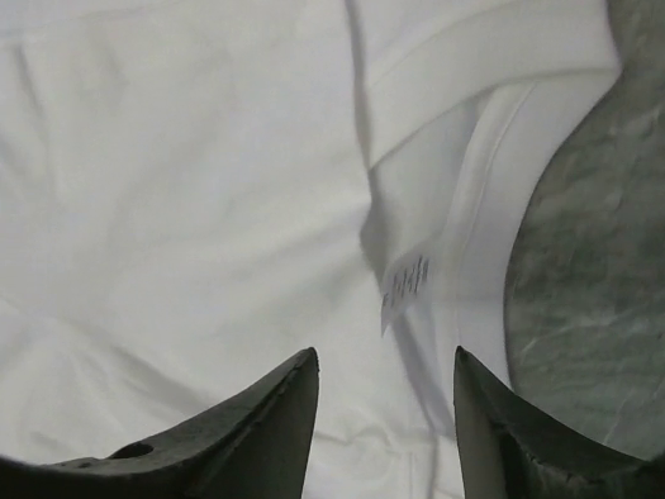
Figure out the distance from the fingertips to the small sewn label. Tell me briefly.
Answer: Around 0.056 m to the small sewn label.
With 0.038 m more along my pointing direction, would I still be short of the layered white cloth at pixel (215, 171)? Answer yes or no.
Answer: Yes
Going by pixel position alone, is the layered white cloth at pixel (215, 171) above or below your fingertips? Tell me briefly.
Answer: In the 2D image, the layered white cloth at pixel (215, 171) is above the fingertips.
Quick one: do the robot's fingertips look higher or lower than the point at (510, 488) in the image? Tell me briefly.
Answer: In the image, the robot's fingertips appear higher than the point at (510, 488).
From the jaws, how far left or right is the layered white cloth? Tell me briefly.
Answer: Something like 0.067 m to the left.
